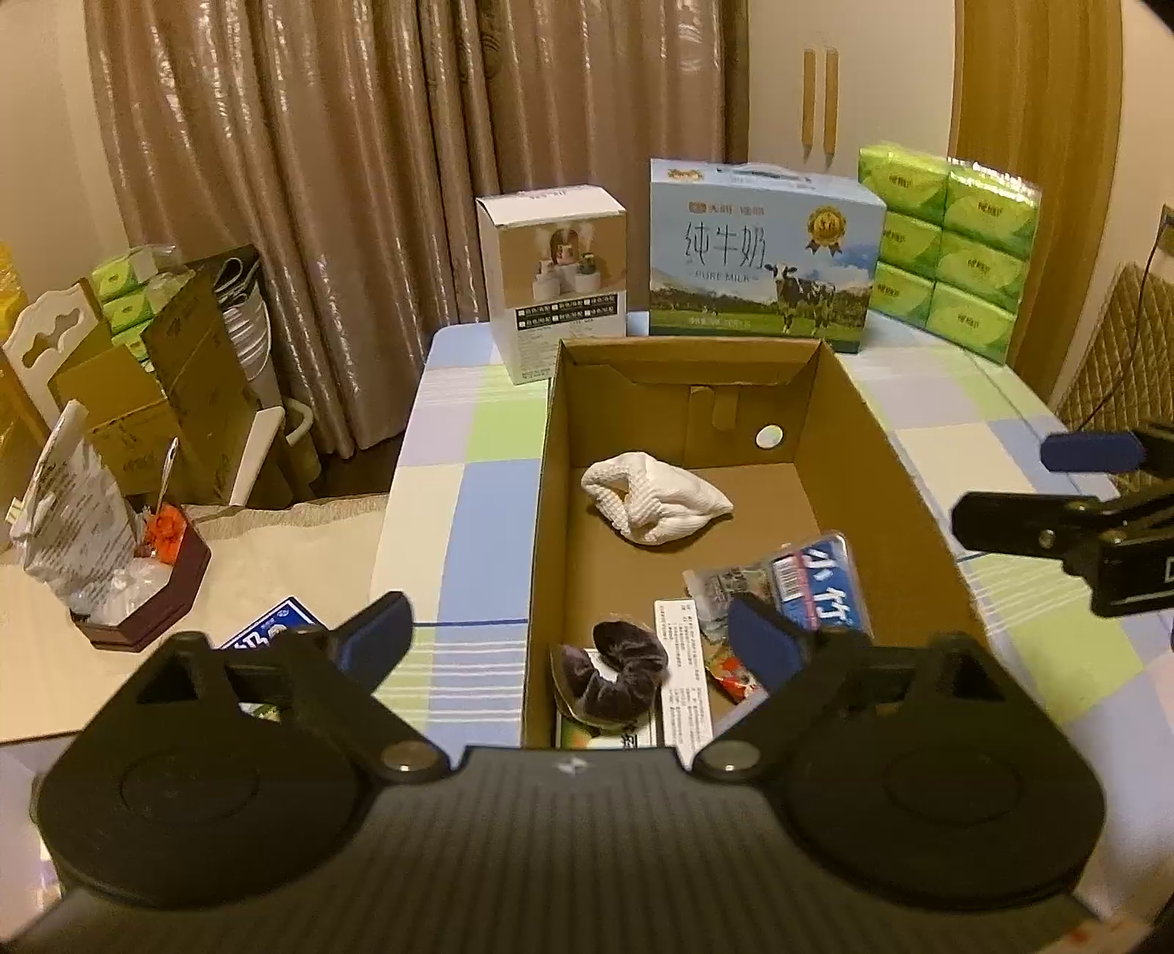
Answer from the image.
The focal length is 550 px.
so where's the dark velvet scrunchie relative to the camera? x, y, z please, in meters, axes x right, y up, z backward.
(0.019, -0.108, -0.273)

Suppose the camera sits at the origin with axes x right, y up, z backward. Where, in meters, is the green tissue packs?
(0.506, 0.299, -0.569)

